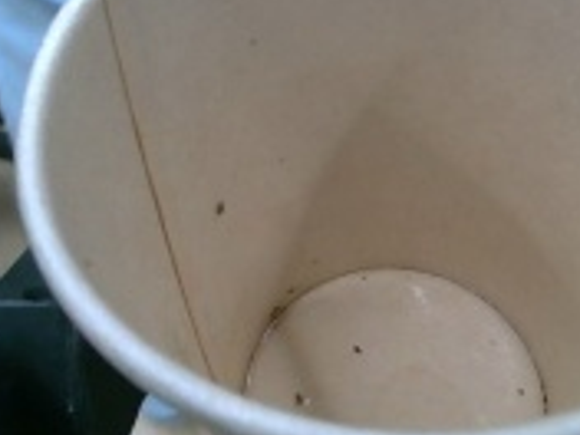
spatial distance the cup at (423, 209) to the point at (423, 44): 4.7 centimeters
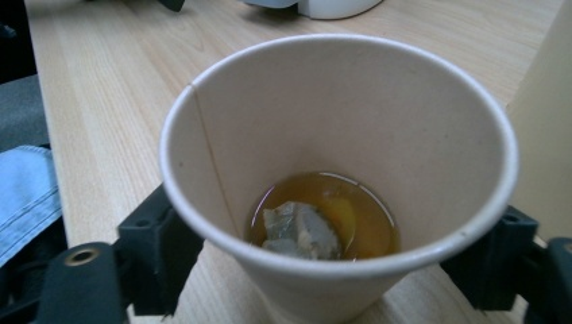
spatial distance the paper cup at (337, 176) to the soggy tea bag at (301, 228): 3.3 centimeters
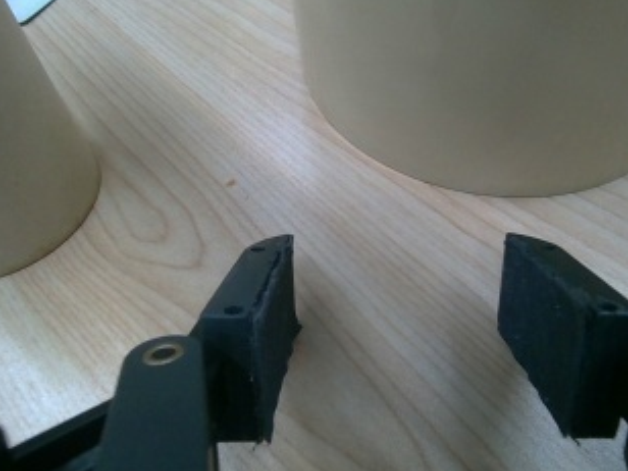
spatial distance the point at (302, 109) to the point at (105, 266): 7.6 centimeters
